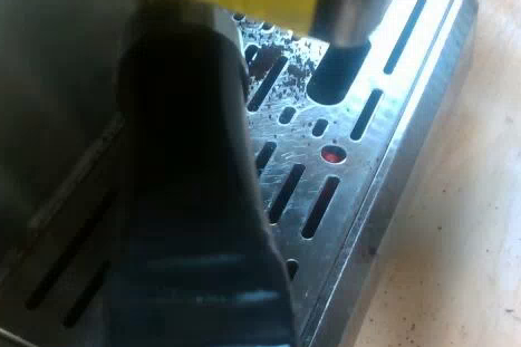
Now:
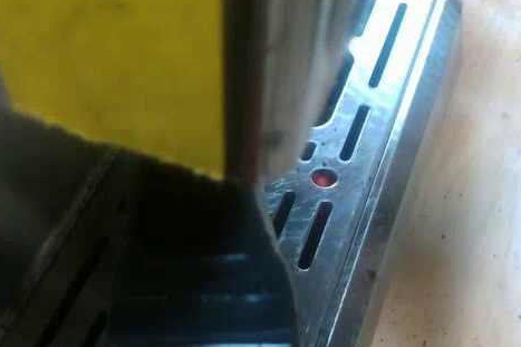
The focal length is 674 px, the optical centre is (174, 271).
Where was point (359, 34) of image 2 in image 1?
[378, 22]
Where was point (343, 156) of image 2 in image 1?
[353, 136]
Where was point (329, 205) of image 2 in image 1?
[336, 180]
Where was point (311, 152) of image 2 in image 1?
[323, 129]
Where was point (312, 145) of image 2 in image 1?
[325, 122]
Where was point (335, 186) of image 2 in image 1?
[343, 163]
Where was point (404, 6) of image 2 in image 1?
[423, 0]
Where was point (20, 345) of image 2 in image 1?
[24, 284]
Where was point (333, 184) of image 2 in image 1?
[341, 161]
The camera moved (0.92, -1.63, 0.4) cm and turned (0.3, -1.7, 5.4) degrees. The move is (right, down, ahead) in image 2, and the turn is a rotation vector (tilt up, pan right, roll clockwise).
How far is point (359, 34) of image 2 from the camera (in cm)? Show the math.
Match in image 1: (378, 22)
Lens distortion: small
With the camera's turn undone = (378, 22) rotated by (-0.3, 1.7, -5.4) degrees = (375, 5)
Parallax in y = 5 − 34 = -29 px
Pixels from centre = 5 − 271 = -266 px
Depth = (focal length × move down − pixels from centre × move ahead) / parallax = (674 × (-1.63) − (-266) × 0.4) / (-29) = (-1098.62 − (-106.4)) / (-29) = -992.22 / (-29) = 34.2 cm
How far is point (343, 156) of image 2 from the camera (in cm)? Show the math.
Match in image 1: (353, 136)
Lens distortion: small
With the camera's turn undone = (353, 136) rotated by (-0.3, 1.7, -5.4) degrees = (361, 121)
Parallax in y = 121 − 156 = -35 px
Pixels from centre = 121 − 271 = -150 px
Depth = (focal length × move down − pixels from centre × move ahead) / parallax = (674 × (-1.63) − (-150) × 0.4) / (-35) = (-1098.62 − (-60)) / (-35) = -1038.62 / (-35) = 29.7 cm
